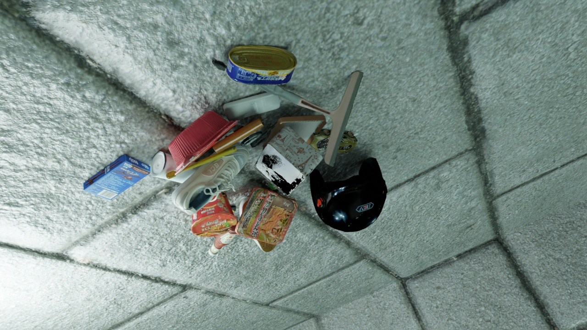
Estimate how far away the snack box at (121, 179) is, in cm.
109.4
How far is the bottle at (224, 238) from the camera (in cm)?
150.9
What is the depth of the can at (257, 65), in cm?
89.4
